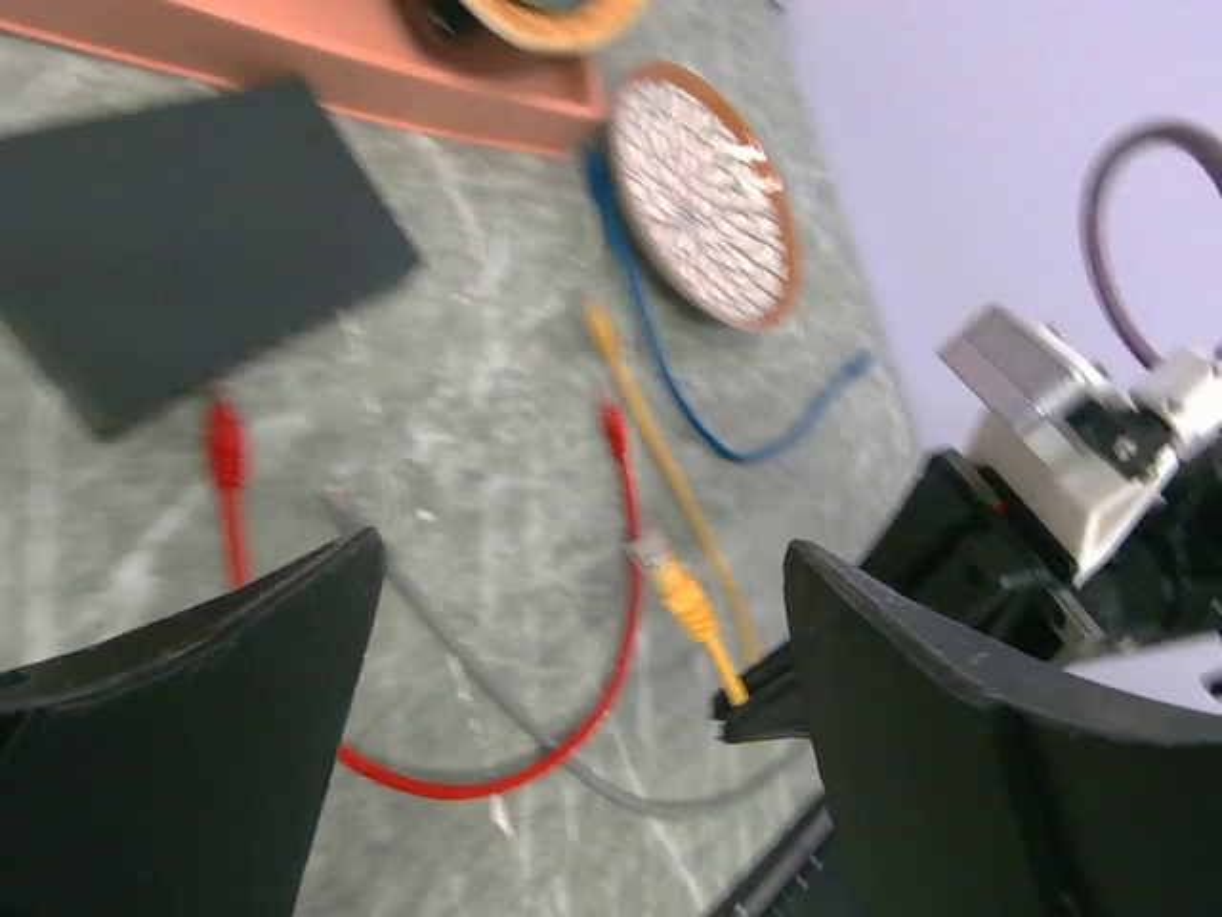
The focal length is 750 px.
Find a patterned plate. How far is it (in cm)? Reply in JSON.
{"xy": [697, 186], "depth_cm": 57.4}
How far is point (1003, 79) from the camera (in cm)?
69.7
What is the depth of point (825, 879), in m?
0.487
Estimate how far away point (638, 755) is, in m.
0.403
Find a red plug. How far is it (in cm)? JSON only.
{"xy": [226, 438], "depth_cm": 29.0}
